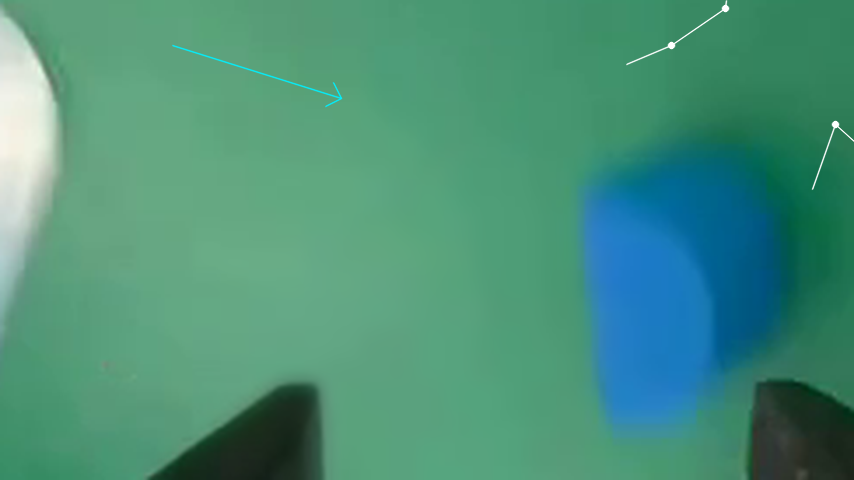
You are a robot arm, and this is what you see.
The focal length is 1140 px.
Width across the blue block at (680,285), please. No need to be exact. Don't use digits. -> Three centimetres.
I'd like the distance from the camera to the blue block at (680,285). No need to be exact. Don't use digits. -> Seventeen centimetres.
